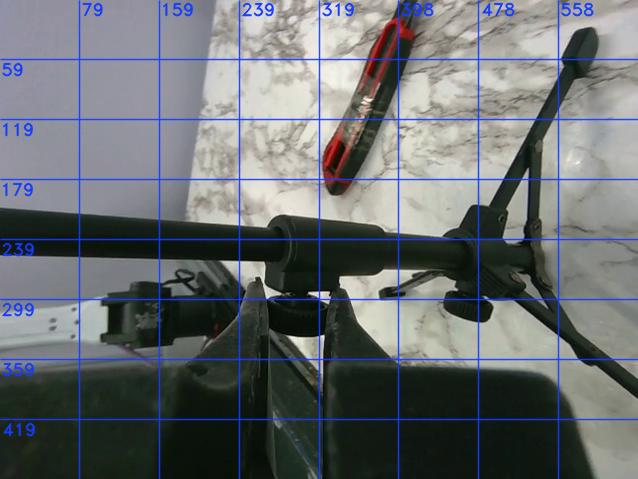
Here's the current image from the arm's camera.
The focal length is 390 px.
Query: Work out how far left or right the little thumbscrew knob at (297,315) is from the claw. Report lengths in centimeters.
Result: left 0.1
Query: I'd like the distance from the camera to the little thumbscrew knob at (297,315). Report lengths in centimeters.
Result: 11.3
